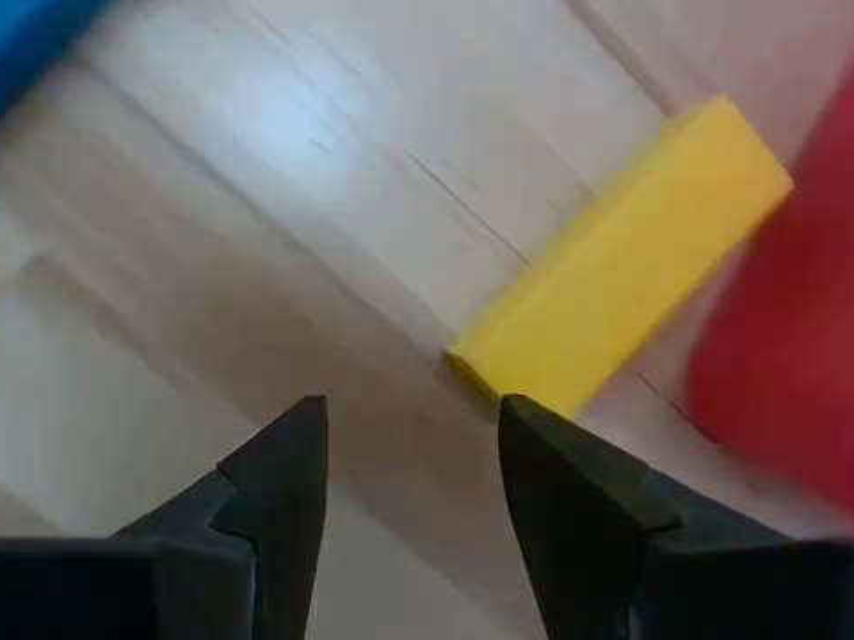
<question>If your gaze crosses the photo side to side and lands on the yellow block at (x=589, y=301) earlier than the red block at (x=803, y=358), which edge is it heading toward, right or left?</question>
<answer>right</answer>
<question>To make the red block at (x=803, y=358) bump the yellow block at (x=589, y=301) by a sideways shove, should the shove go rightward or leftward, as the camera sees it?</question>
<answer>leftward</answer>
